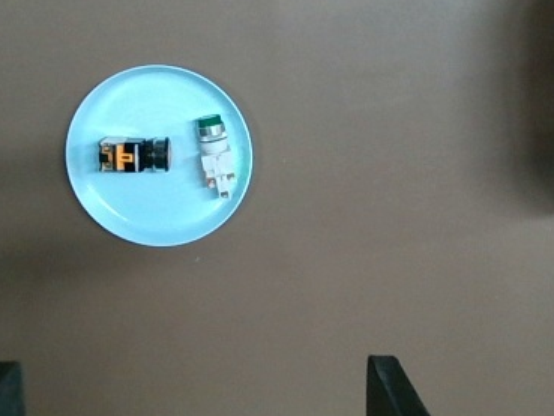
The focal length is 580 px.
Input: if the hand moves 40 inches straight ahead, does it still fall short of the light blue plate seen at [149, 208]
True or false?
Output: false
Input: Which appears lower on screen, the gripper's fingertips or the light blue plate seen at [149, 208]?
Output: the gripper's fingertips
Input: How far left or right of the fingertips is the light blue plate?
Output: 3.2 inches to the left
